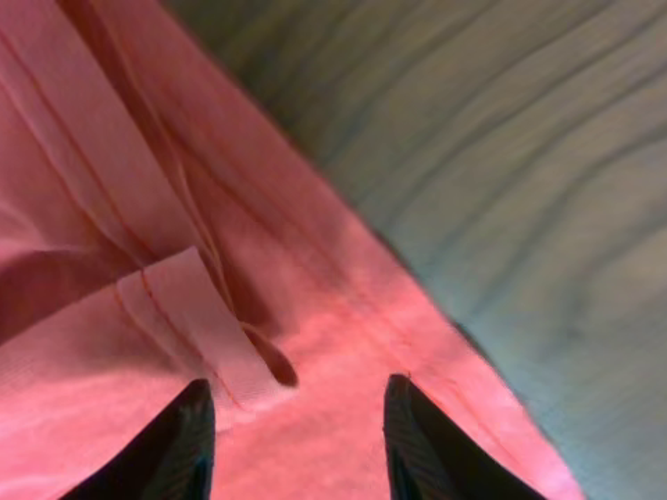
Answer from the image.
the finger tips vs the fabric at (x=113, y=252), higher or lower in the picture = Lower.
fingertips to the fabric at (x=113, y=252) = Left by 46 millimetres / up by 23 millimetres / forward by 30 millimetres.
